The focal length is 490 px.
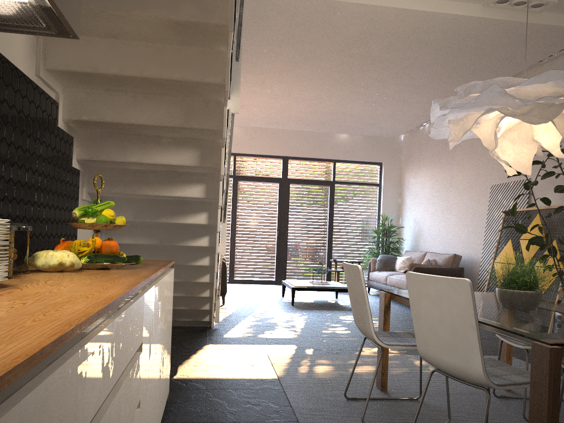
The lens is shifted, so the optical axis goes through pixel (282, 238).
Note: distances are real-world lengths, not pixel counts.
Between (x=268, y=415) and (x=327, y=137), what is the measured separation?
889cm

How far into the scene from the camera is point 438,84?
7.21 meters

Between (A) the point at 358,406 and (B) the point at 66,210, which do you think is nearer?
(B) the point at 66,210

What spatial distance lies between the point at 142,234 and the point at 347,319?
354 cm

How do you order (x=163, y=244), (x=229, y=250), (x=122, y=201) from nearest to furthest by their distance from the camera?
(x=122, y=201) < (x=163, y=244) < (x=229, y=250)

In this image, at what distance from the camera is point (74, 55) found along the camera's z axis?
2331 mm

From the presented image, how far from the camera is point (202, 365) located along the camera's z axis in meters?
3.93

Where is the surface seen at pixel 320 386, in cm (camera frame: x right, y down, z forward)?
(27, 106, 348)

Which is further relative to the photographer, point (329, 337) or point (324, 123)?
point (324, 123)

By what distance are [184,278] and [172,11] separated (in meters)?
2.72

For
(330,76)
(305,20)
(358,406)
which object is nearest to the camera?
(358,406)

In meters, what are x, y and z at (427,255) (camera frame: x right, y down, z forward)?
(2.66, 0.31, 8.90)

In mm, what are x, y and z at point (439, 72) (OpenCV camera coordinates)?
(2160, -2279, 6699)

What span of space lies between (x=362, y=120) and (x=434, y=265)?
3.27 meters

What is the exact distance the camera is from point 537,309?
271 cm

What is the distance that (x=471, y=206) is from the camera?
8191mm

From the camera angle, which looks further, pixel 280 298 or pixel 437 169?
pixel 437 169

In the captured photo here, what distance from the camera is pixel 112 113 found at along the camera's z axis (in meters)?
2.64

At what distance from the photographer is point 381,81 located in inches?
282

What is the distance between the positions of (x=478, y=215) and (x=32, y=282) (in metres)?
7.63

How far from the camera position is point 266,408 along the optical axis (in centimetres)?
300

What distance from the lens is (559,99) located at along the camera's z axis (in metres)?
2.39

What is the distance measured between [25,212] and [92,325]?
1346mm
